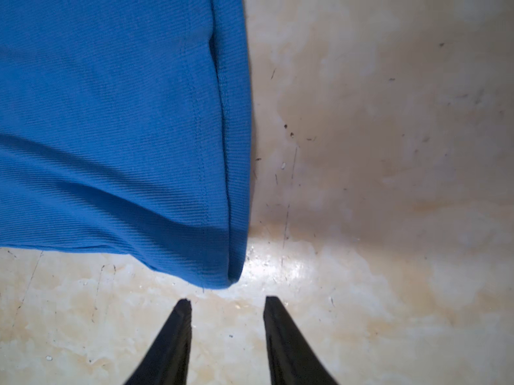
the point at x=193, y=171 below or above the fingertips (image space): above
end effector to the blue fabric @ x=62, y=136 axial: 8.5 cm
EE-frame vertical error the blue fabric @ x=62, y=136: up by 5.3 cm
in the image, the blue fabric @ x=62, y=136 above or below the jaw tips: above
